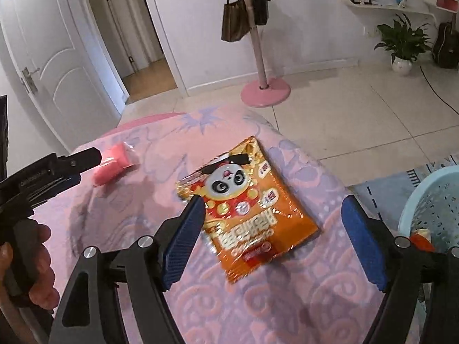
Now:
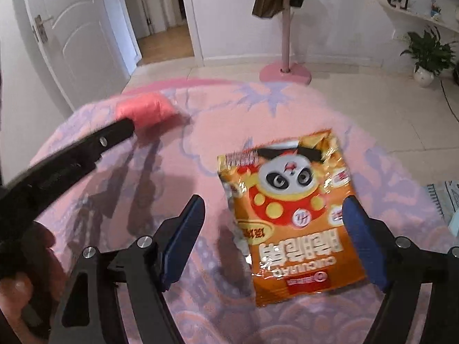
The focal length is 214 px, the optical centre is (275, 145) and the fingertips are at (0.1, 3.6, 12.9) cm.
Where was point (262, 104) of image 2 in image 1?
[196, 127]
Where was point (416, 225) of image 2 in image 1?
[317, 204]
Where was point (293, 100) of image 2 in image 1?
[220, 120]
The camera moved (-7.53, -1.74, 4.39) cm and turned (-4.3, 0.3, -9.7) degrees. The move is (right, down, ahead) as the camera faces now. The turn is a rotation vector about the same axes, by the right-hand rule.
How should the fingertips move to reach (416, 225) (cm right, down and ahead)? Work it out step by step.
Match in image 1: (317, 204)
Lens distortion: too large to triangulate
Estimated depth ≈ 12.1 cm
Right of the camera ≈ 10.1 cm
Down from the camera ≈ 5.7 cm
From the fingertips = (right, down, depth) - fingertips = (10.1, 5.7, 12.1) - (0.1, 3.6, 12.9) = (10.0, 2.1, -0.8) cm
If I closed now, would that point be between the fingertips? no
